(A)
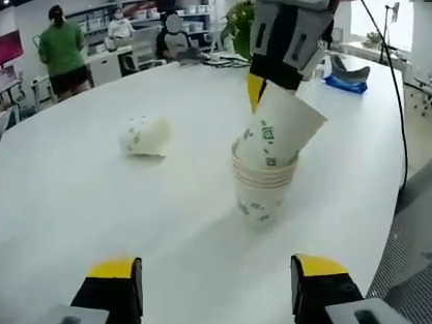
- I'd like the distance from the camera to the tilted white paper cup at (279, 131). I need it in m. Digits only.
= 0.195
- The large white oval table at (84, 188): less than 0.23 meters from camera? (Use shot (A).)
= Nope.
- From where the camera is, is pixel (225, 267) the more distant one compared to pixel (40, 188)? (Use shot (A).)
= Nope.
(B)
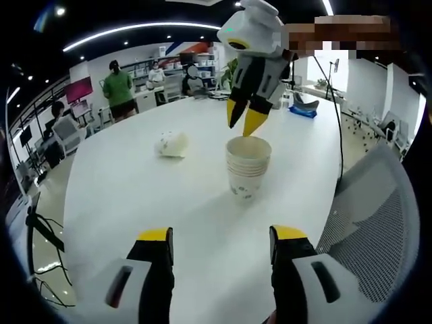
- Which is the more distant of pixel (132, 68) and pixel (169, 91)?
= pixel (132, 68)
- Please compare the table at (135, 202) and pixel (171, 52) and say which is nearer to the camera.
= table at (135, 202)
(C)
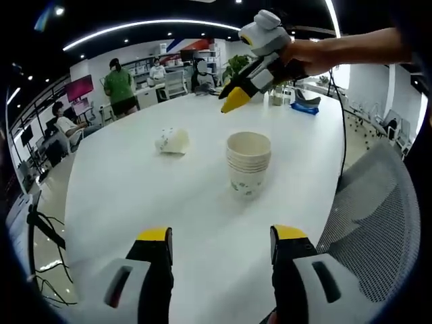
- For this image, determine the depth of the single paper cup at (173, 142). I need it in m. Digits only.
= 0.383
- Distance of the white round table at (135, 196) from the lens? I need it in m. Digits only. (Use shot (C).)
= 0.290
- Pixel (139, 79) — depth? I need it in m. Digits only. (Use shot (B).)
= 3.528
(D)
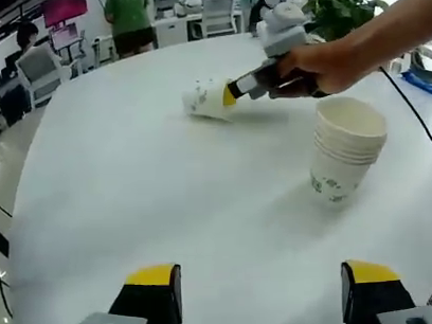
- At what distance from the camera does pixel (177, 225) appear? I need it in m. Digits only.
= 0.245
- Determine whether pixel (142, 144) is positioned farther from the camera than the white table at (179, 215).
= Yep.
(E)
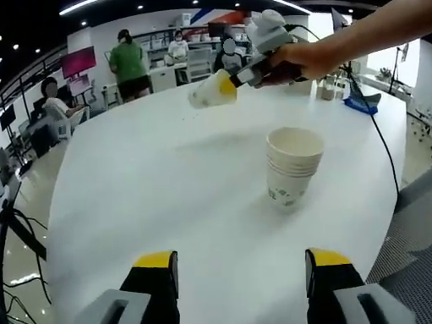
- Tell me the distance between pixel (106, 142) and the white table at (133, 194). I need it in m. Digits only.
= 0.343
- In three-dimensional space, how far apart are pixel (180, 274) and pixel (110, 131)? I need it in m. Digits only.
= 0.629
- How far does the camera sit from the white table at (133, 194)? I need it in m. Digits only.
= 0.324
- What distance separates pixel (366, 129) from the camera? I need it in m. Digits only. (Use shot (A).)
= 0.470
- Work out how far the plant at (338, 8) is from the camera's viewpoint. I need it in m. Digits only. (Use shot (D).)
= 0.544
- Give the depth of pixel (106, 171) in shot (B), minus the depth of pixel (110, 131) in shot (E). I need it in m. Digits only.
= -0.244
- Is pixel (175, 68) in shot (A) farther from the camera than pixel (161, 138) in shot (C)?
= Yep.
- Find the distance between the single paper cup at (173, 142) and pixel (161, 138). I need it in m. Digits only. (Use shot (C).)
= 0.046
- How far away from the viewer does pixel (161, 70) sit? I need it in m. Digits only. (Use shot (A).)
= 1.067
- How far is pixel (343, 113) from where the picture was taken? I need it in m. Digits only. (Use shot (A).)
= 0.544
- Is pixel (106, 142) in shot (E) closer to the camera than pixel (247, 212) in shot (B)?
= Nope.
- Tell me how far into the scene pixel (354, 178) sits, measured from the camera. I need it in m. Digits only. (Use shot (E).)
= 0.287
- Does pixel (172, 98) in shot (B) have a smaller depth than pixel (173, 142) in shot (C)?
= Nope.
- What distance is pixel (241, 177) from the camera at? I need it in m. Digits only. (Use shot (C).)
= 0.227
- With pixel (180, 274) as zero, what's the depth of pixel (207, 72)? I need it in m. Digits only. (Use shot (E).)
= 2.569
